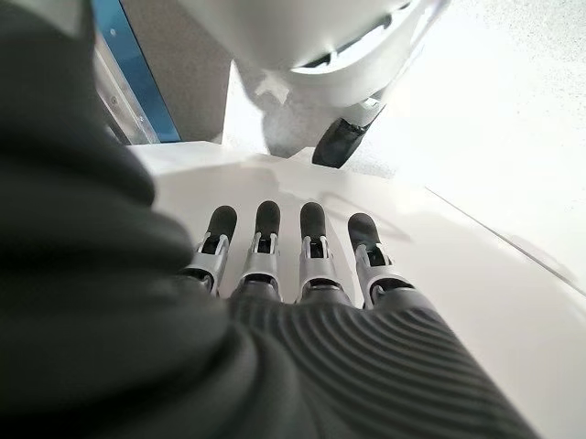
* **camera depth of the point at (448, 72):** 19.6 inches.
* **closest between the point at (496, 59) and the point at (167, 38):** The point at (496, 59).
* **distance from camera to the point at (145, 26):** 21.9 inches.
* **Euclidean distance the point at (145, 26) to the point at (431, 43):** 22.1 inches.
* **the point at (574, 133) distance to camera:** 18.5 inches.
* **the point at (258, 105) z distance from camera:** 22.2 inches.
* **camera range to the point at (431, 43):** 19.4 inches.
